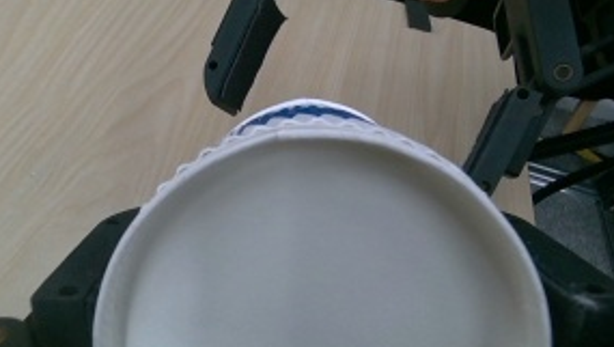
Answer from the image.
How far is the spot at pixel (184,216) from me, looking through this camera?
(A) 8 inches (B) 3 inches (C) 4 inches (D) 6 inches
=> B
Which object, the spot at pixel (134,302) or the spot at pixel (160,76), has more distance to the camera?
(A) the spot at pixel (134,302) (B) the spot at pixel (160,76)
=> B
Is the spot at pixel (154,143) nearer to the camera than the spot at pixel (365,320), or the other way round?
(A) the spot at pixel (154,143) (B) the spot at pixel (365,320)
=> B
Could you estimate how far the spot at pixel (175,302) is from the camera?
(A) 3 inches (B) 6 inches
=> A
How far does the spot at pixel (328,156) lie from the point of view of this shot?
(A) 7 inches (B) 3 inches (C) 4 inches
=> B
